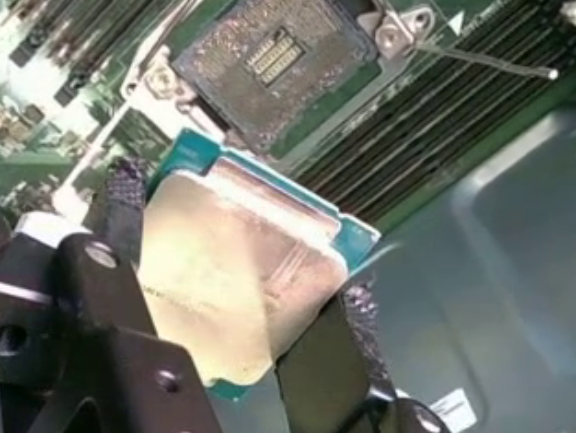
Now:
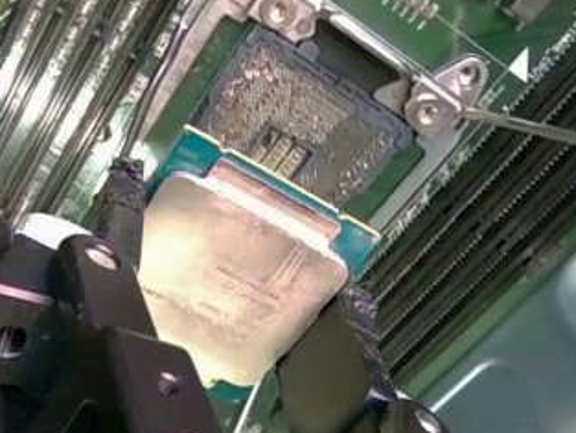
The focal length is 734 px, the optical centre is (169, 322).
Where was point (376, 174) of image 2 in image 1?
[345, 79]
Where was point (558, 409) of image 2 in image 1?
[436, 270]
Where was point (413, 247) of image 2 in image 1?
[357, 142]
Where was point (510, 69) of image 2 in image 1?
[449, 23]
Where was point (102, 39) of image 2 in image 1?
out of view
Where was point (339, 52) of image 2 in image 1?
out of view
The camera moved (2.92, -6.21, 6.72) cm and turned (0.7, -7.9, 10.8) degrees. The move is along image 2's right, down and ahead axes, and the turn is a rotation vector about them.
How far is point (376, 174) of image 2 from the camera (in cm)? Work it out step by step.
Match in image 1: (345, 79)
Lens distortion: small
Corrected for the turn = (345, 79) rotated by (-0.7, 7.9, -10.8) degrees = (404, 40)
Shift in y = 40 - 174 = -134 px
Pixels from centre = 40 - 322 = -282 px
Depth = (focal length × move down - pixels from centre × move ahead) / shift = (734 × (-6.21) - (-282) × 6.72) / (-134) = (-4558.14 - (-1895.04)) / (-134) = -2663.1 / (-134) = 19.9 cm
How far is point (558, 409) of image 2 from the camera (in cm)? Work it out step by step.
Match in image 1: (436, 270)
Lens distortion: small
Corrected for the turn = (436, 270) rotated by (-0.7, 7.9, -10.8) degrees = (541, 214)
Shift in y = 214 - 409 = -195 px
Pixels from centre = 214 - 322 = -108 px
Depth = (focal length × move down - pixels from centre × move ahead) / shift = (734 × (-6.21) - (-108) × 6.72) / (-195) = (-4558.14 - (-725.76)) / (-195) = -3832.38 / (-195) = 19.7 cm
